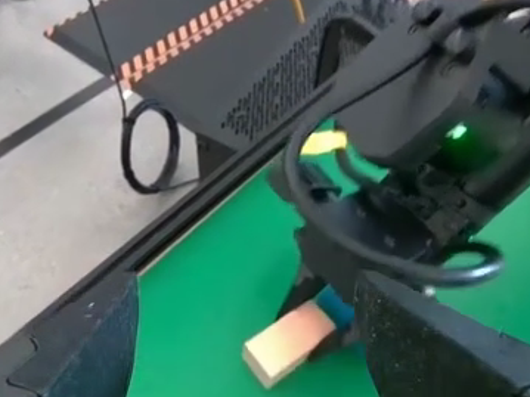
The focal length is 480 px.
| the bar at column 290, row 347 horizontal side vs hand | right |
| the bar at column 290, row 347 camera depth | 12.9 inches |
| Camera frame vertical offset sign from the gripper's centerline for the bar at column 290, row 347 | down |
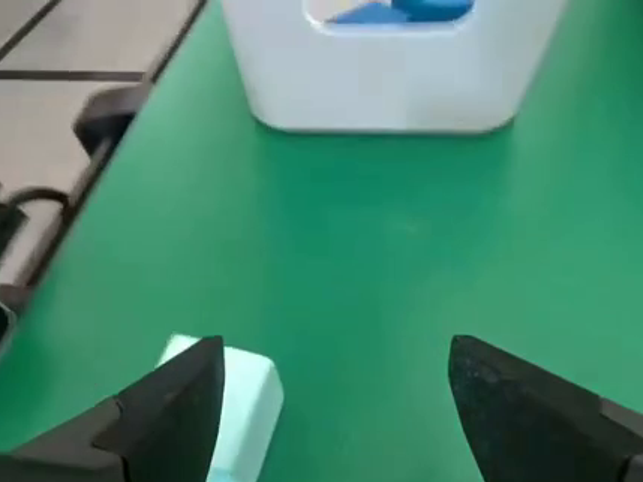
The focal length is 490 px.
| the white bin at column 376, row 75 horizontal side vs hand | right |
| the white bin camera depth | 7.2 inches |
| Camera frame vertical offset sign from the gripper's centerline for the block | down |
